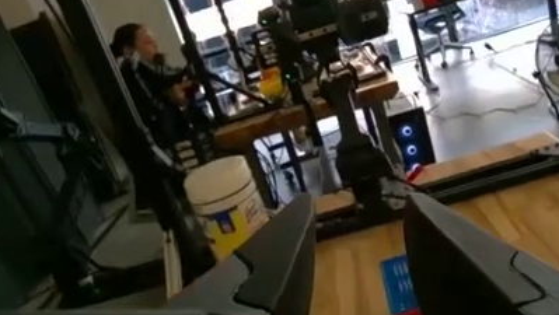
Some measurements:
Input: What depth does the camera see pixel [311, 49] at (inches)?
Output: 23.5 in
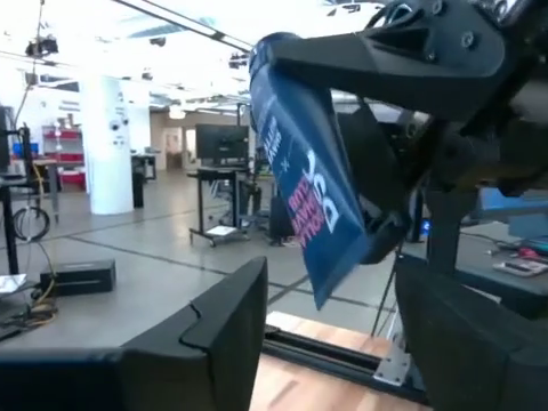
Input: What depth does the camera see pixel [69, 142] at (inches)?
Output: 213.1 in
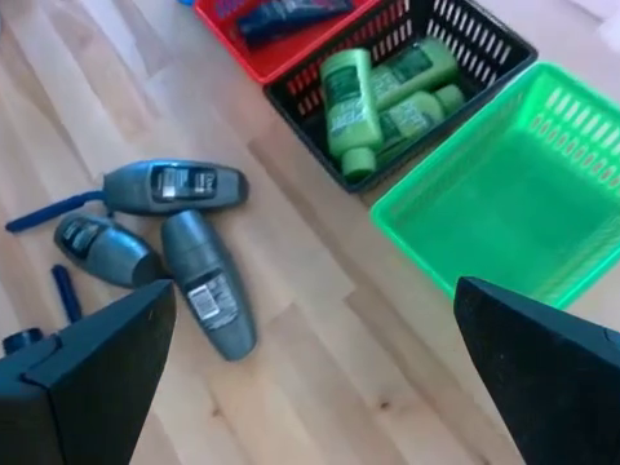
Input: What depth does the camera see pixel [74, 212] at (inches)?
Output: 14.6 in
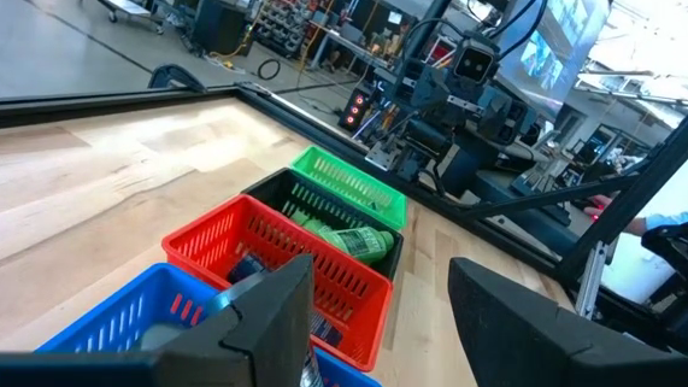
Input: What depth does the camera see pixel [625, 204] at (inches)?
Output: 25.8 in
